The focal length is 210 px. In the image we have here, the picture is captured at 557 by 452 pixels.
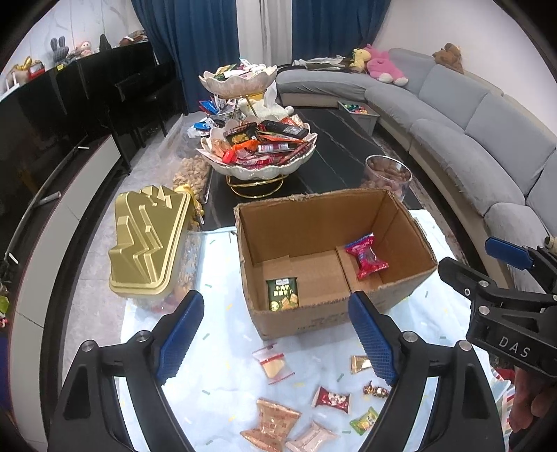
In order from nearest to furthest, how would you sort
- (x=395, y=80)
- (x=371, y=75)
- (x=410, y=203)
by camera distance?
(x=410, y=203), (x=395, y=80), (x=371, y=75)

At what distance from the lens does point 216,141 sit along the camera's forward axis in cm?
45.1

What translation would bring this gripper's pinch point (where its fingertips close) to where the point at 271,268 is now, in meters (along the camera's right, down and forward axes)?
(-0.009, 0.022, 0.244)

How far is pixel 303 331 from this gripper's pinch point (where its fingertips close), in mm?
205

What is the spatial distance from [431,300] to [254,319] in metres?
0.349

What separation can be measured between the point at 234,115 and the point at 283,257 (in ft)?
2.089

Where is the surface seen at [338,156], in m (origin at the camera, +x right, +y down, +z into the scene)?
(0.194, -0.248, 0.617)

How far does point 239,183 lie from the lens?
1.605ft

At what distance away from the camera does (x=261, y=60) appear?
1.729 metres

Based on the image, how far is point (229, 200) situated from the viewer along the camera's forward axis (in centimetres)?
50.9

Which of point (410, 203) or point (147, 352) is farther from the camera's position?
point (410, 203)

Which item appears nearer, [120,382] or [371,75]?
[120,382]

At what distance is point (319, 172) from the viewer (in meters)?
0.565

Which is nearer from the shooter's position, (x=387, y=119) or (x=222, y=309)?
(x=222, y=309)

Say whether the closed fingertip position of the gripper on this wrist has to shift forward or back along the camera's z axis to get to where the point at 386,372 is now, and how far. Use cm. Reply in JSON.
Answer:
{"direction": "back", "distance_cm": 6.7}

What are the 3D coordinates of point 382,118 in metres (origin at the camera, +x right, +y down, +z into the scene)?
(0.811, -0.905, 1.313)

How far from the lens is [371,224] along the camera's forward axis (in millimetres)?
355

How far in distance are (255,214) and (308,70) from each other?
1.913 metres

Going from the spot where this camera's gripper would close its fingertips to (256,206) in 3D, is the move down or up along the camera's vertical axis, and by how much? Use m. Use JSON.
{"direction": "up", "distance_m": 0.074}

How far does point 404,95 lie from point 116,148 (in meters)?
2.297

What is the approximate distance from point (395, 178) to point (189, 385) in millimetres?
531

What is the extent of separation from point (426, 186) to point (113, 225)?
2.010 metres

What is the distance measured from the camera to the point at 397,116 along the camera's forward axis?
1092 millimetres

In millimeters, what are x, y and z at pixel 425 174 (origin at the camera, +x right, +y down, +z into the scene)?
(975, -406, 1110)

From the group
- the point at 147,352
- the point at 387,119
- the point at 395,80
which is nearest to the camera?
the point at 147,352

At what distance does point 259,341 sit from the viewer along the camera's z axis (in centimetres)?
30.8

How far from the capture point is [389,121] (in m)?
1.232
